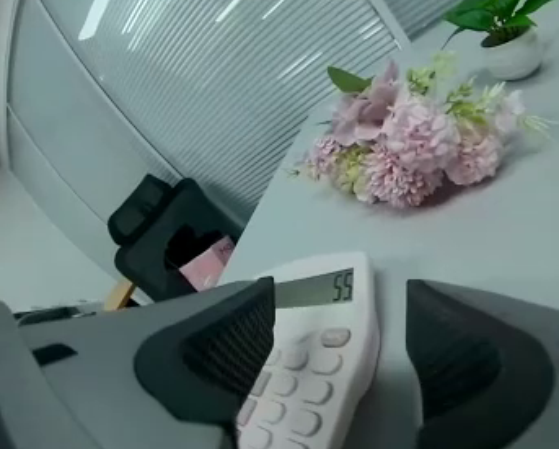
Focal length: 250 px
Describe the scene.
A gripper with dark, ridged fingers is over a pale tabletop, with a white device with buttons and a small screen between them. Other decorative items sit further back on the table. A dark chair and a ribbed wall or window covering are in the background.
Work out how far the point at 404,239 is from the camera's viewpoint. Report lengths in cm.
16.8 cm.
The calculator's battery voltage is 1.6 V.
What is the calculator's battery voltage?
1.6 V
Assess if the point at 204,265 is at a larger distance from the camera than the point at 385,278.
Yes.
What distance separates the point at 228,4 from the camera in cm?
61.1 cm.
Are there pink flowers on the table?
Yes, there are pink flowers on the table.
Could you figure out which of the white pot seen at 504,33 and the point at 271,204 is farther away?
The point at 271,204.
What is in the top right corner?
A green plant in a white pot
